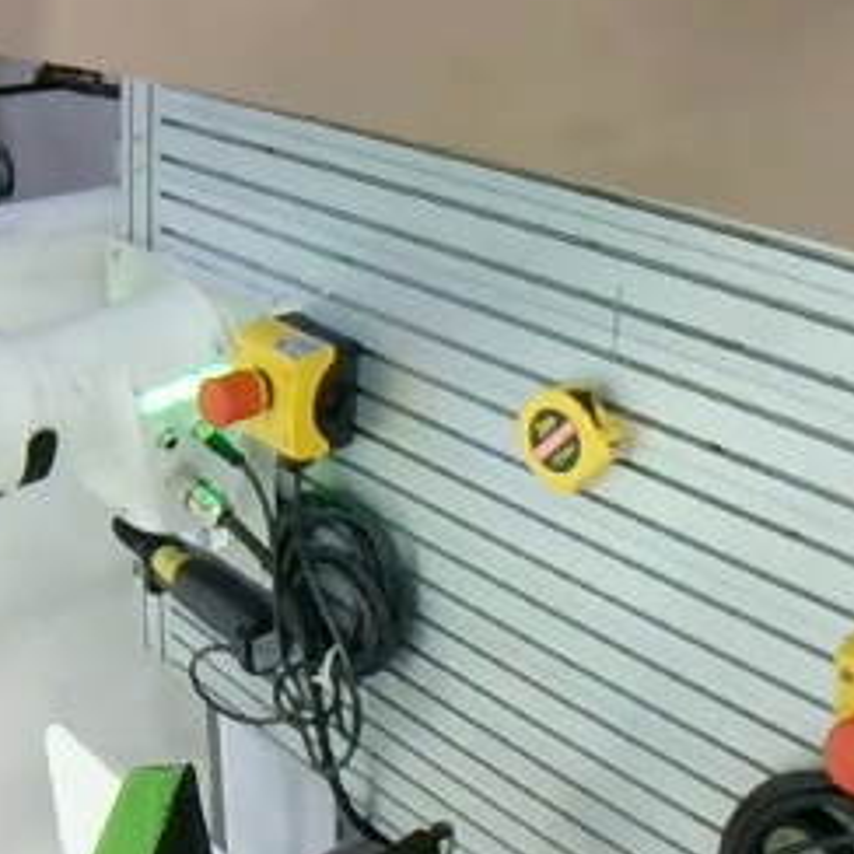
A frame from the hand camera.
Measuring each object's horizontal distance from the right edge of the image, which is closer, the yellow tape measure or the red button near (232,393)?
the yellow tape measure
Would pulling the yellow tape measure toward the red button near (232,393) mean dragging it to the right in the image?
no
